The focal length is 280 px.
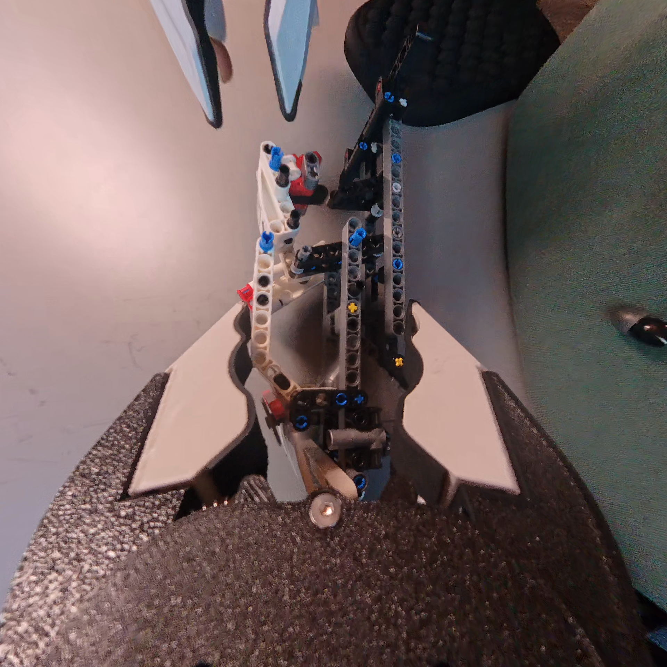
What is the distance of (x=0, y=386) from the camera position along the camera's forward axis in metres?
0.16

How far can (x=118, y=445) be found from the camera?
0.07 m

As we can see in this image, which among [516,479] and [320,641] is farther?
[516,479]

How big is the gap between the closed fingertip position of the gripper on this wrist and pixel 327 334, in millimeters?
15

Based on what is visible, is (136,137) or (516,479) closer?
(516,479)

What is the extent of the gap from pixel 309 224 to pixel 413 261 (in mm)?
81

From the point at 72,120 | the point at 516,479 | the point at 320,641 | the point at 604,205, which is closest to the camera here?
the point at 320,641

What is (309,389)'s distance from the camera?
0.11 metres

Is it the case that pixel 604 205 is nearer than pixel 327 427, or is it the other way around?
pixel 327 427

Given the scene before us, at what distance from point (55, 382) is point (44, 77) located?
0.23 m

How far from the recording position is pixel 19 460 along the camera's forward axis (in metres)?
0.16

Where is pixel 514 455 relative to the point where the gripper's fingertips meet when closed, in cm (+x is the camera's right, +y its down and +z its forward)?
(4.3, 4.3, -8.7)

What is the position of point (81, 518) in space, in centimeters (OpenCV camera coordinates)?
(-4.9, 3.6, 5.4)

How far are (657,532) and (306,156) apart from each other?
0.23m

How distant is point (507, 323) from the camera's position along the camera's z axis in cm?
19.9

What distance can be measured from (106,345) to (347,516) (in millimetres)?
192

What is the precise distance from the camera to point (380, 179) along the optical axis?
0.489 feet

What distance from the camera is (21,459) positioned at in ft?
0.52

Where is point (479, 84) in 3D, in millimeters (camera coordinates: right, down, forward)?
(117, -200, 224)

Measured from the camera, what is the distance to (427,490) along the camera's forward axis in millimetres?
69

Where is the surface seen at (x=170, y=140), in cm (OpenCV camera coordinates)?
(-12.3, -14.5, 21.1)

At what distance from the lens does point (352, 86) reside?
237mm

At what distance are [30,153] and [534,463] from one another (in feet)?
1.09

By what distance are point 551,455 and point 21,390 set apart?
255 mm

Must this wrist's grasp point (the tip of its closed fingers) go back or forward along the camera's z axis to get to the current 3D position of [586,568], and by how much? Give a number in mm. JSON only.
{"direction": "back", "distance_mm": 104}

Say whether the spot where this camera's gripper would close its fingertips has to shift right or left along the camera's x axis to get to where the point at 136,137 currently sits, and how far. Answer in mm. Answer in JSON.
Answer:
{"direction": "left", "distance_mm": 147}

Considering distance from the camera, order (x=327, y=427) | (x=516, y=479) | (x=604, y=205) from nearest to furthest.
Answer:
1. (x=516, y=479)
2. (x=327, y=427)
3. (x=604, y=205)
